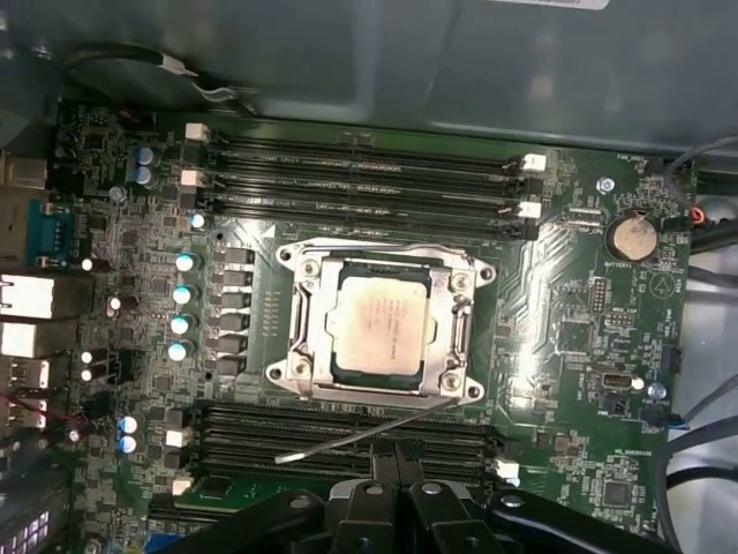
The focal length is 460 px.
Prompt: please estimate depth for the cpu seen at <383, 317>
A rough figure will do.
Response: Close to 8 in.

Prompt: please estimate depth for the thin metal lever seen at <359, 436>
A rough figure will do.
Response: Close to 8 in.

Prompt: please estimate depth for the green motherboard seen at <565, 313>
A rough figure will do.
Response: Close to 9 in.

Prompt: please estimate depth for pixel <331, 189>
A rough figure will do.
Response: Close to 8 in.

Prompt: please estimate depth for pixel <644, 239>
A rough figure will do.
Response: Close to 8 in.

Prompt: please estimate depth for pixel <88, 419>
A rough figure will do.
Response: Close to 8 in.

